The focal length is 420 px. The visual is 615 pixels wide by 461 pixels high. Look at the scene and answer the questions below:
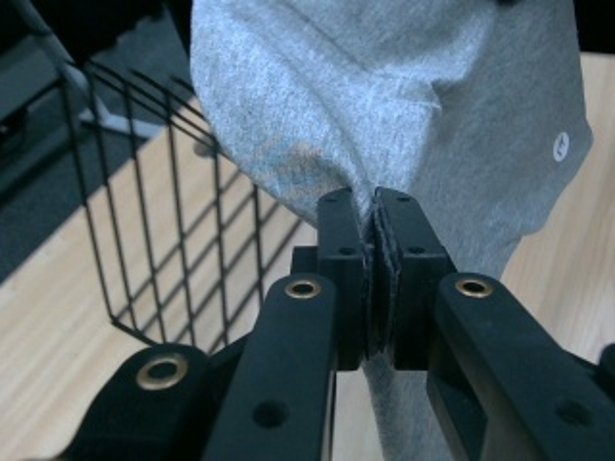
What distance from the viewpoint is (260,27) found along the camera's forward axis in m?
0.143

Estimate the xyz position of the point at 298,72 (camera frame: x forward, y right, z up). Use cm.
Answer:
(13.4, -0.3, 5.1)

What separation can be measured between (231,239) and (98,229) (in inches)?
5.64

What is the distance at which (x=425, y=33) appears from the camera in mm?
158

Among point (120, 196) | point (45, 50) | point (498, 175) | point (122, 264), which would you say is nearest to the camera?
point (498, 175)

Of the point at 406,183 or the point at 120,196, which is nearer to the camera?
the point at 406,183

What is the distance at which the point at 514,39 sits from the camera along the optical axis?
6.65 inches

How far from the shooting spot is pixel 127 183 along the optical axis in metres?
0.464

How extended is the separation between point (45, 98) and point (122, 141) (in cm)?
67.0

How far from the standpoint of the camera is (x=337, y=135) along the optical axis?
0.395 feet

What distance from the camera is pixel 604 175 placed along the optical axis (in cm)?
33.9

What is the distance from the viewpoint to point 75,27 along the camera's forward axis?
203.7 cm

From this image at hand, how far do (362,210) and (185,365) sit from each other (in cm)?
6.6

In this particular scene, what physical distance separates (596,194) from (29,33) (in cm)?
181.0

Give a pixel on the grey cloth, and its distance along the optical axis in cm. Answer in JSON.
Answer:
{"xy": [389, 106], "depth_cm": 14.0}

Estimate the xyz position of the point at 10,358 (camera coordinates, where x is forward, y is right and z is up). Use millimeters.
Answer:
(352, -240, -104)

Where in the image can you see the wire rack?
(166,221)

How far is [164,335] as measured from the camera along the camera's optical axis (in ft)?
1.099

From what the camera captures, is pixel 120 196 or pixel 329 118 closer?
pixel 329 118
